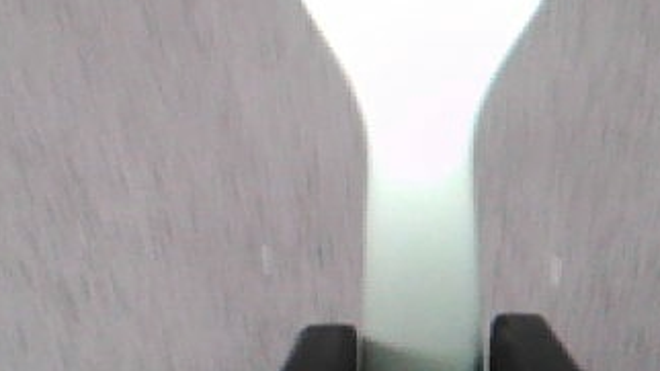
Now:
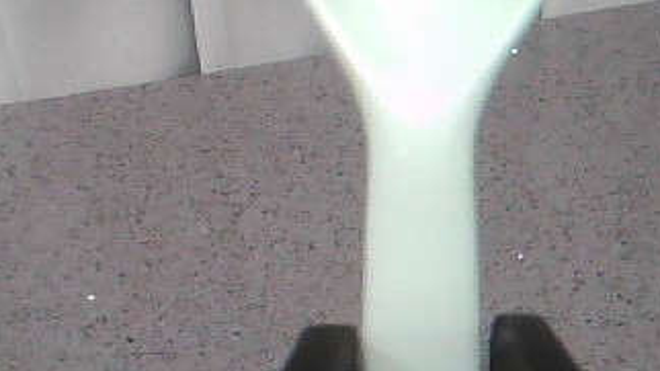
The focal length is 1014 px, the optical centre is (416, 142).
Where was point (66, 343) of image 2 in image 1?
out of view
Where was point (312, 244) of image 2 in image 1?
[280, 41]
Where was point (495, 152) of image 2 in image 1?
out of view
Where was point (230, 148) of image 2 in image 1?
out of view
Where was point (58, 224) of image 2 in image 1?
out of view
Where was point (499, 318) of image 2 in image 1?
on the gripper
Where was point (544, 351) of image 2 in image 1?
on the gripper
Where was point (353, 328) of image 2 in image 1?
on the gripper
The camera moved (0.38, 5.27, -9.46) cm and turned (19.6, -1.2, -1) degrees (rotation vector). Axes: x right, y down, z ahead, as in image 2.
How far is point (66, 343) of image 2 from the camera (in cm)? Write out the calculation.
Same point in image 1: out of view, so can't triangulate
Estimated depth ≈ 48.0 cm
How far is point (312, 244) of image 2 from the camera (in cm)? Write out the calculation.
Same point in image 1: (280, 41)
Lens distortion: small
Corrected for the turn = (280, 41) rotated by (-19.6, 1.2, 1) degrees = (297, 391)
Shift in y = 391 - 244 = 147 px
Pixels from centre = 391 - 142 = 249 px
Depth = (focal length * move down - pixels from centre * move ahead) / shift = (1014 * 5.27 - 249 * (-9.46)) / 147 = (5343.78 - (-2355.54)) / 147 = 7699.32 / 147 = 52.4 cm
